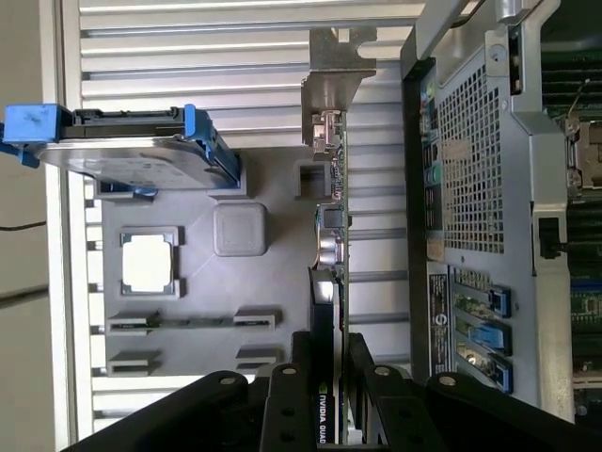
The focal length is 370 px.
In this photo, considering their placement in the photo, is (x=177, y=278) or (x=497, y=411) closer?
(x=497, y=411)

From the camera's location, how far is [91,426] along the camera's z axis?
34.8cm

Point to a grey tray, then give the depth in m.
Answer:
(202, 283), 0.340 m

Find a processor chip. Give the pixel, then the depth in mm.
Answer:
(149, 261), 325 mm

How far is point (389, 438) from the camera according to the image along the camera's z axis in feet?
0.256

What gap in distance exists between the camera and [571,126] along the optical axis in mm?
323

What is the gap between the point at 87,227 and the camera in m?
0.348

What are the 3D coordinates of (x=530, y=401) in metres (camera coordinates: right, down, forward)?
(0.114, 0.086, 0.184)

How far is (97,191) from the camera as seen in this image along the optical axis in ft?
0.985

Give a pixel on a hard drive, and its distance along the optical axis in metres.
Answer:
(133, 155), 0.214 metres

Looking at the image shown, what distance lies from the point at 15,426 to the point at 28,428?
4.2 centimetres

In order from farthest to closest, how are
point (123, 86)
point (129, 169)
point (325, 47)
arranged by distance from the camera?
point (123, 86), point (129, 169), point (325, 47)

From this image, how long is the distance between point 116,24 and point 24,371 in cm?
126.3

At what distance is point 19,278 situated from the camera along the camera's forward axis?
1.195m

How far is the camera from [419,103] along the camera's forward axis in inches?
12.64

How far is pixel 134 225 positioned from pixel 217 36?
19.4 centimetres

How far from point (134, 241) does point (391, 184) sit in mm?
237

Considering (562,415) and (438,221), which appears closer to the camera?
(562,415)

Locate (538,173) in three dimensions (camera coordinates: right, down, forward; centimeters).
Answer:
(11.3, -2.7, 17.6)

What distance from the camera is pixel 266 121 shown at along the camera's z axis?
0.347 meters
